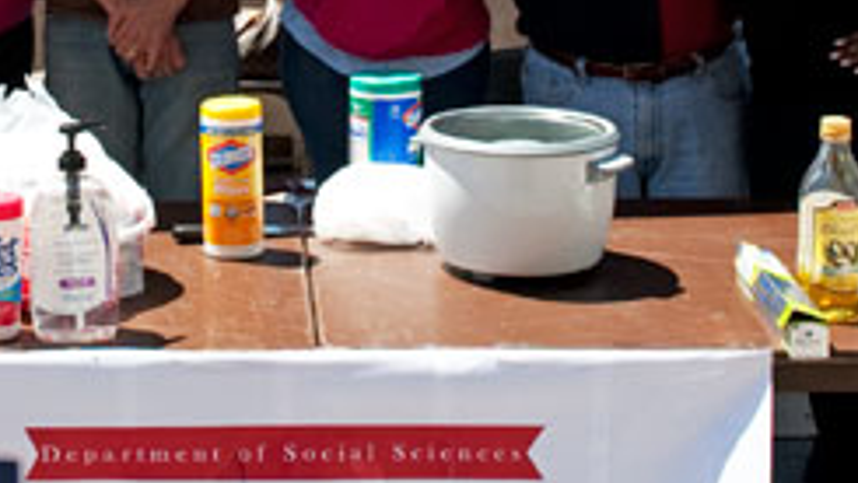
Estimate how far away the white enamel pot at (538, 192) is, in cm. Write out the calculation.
Edge pixels: (423, 162), (632, 162)
Physical size ≈ 32.6 cm
Size in the image = 632 − 423 = 209 px
Focal length ≈ 1850 px
Distance from the camera = focal length × physical size ÷ size in the image = 1850 × 32.6 ÷ 209 = 288.6 cm
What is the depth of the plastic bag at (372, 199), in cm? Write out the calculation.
Edge pixels: (312, 206), (430, 205)
Physical size ≈ 20.2 cm
Size in the image = √((430 − 312)² + (206 − 205)²) = 118 px
Distance from the camera = focal length × physical size ÷ size in the image = 1850 × 20.2 ÷ 118 = 316.7 cm
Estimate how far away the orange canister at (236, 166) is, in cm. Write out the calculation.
Edge pixels: (230, 94), (232, 259)
Physical size ≈ 27.5 cm
Size in the image = √((232 − 230)² + (259 − 94)²) = 165 px
Distance from the camera = focal length × physical size ÷ size in the image = 1850 × 27.5 ÷ 165 = 308.3 cm
